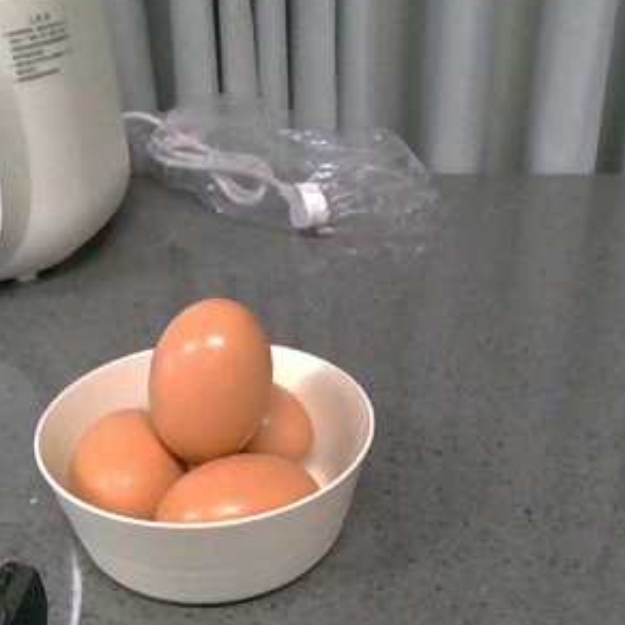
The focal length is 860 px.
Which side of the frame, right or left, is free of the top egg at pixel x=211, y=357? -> right
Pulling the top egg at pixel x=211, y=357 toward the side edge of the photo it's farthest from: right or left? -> right
